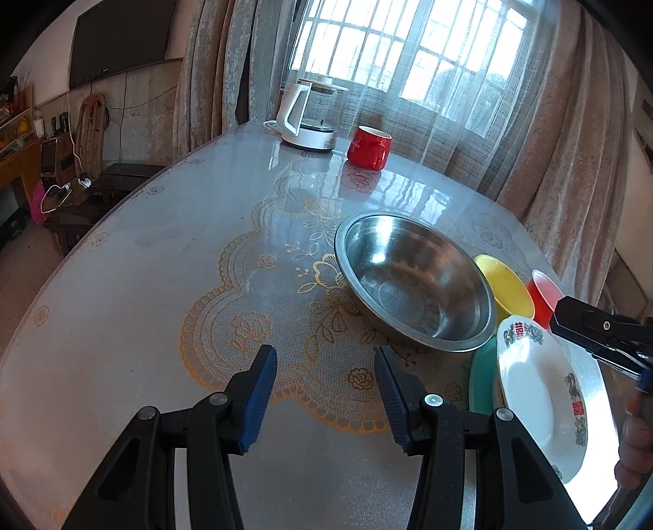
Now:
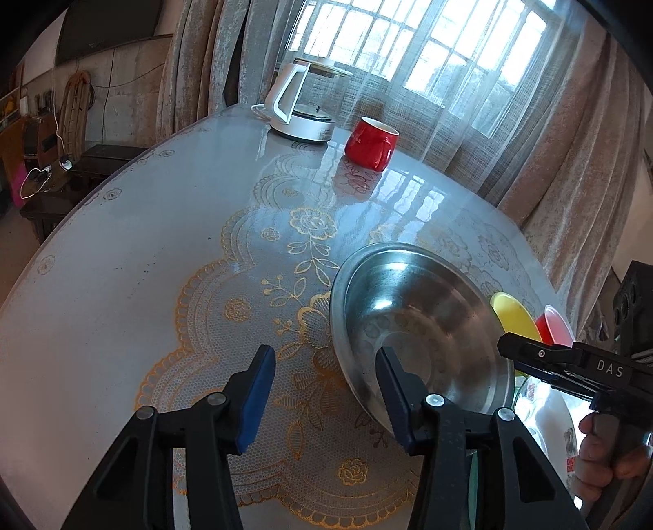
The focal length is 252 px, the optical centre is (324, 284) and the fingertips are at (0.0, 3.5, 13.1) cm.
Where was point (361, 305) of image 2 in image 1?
[360, 258]
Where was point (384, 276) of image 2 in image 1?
[376, 237]
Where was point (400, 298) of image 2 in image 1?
[394, 256]
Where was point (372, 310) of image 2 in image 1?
[370, 263]
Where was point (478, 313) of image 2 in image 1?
[463, 267]
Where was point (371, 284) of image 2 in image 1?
[366, 242]
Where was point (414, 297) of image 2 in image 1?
[405, 255]
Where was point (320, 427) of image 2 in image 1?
[332, 341]
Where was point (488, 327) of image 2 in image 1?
[471, 276]
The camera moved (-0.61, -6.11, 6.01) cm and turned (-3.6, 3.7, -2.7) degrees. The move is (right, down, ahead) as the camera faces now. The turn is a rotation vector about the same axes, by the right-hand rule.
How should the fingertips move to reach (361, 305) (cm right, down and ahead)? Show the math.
Match in image 1: (360, 258)
Lens distortion: small
Corrected for the turn = (360, 258) rotated by (3.6, -3.7, 2.7) degrees = (345, 243)
Parallax in y = 243 - 305 = -62 px
Pixels from centre = 243 - 284 = -41 px
Depth = (focal length * move down - pixels from centre * move ahead) / parallax = (252 * (-6.11) - (-41) * 6.01) / (-62) = (-1539.72 - (-246.41)) / (-62) = -1293.31 / (-62) = 20.9 cm
Right of the camera = (x - centre x) * depth / focal length = (361 - 324) * 20.9 / 252 = 3.1 cm
Down from the camera = (y - centre y) * depth / focal length = (305 - 284) * 20.9 / 252 = 1.7 cm
Offset = (right, down, depth) - fingertips = (3.1, 1.7, 20.9) - (0.0, 3.5, 13.1) = (3.1, -1.8, 7.8) cm
Between the fingers? no
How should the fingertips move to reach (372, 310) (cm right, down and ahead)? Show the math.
Match in image 1: (370, 263)
Lens distortion: small
Corrected for the turn = (370, 263) rotated by (3.6, -3.7, 2.7) degrees = (355, 249)
Parallax in y = 249 - 310 = -61 px
Pixels from centre = 249 - 284 = -35 px
Depth = (focal length * move down - pixels from centre * move ahead) / parallax = (252 * (-6.11) - (-35) * 6.01) / (-61) = (-1539.72 - (-210.35)) / (-61) = -1329.37 / (-61) = 21.8 cm
Right of the camera = (x - centre x) * depth / focal length = (372 - 324) * 21.8 / 252 = 4.2 cm
Down from the camera = (y - centre y) * depth / focal length = (310 - 284) * 21.8 / 252 = 2.2 cm
Offset = (right, down, depth) - fingertips = (4.2, 2.2, 21.8) - (0.0, 3.5, 13.1) = (4.2, -1.3, 8.7) cm
Between the fingers? no
